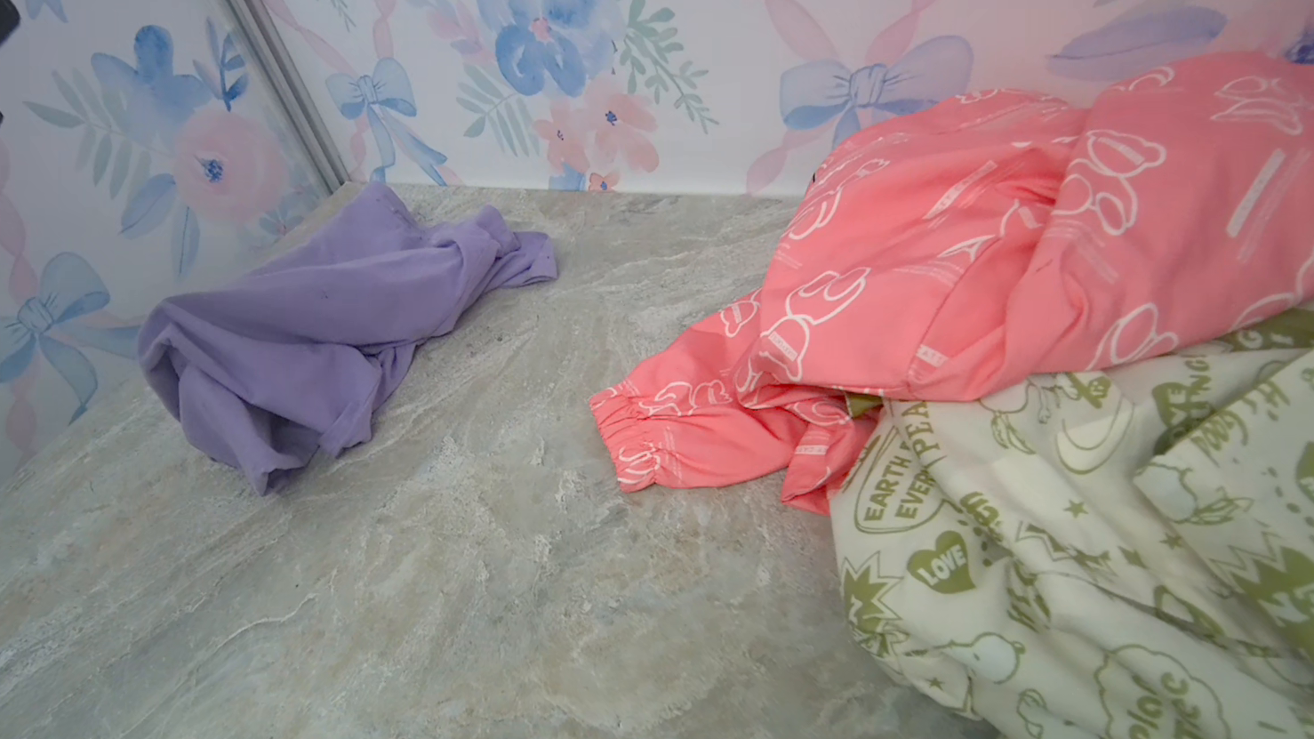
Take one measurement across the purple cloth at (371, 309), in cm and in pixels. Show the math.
Real size: about 31.4 cm
Edge pixels: (178, 419), (511, 231)
Size in the image = sqrt((511 - 178)^2 + (419 - 231)^2) = 382 px
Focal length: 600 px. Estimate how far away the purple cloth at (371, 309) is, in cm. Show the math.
Depth = focal length * real size / size in the image = 600 * 31.4 / 382 = 49.3 cm
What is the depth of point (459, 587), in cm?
37.5
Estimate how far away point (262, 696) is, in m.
0.361
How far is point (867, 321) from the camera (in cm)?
27.5
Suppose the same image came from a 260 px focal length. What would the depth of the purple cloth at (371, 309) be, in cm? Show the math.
Depth = focal length * real size / size in the image = 260 * 31.4 / 382 = 21.4 cm
